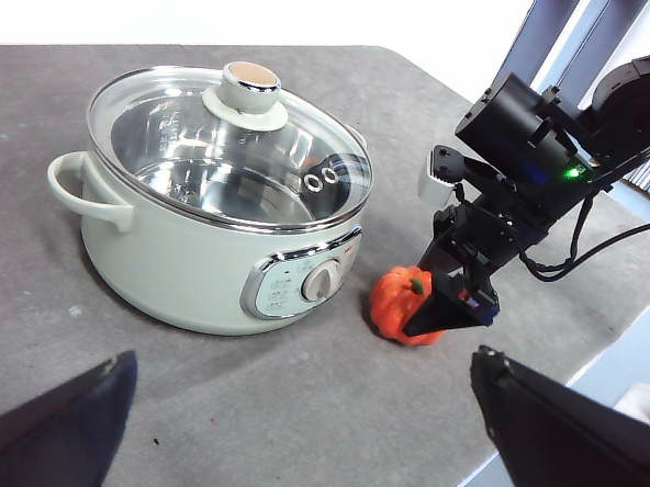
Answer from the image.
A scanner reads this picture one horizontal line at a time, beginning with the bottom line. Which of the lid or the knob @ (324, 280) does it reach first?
the knob
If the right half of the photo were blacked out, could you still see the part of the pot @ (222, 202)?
yes
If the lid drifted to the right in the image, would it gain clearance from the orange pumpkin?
no
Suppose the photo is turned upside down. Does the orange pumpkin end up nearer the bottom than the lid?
no
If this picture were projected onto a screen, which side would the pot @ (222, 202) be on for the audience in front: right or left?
left
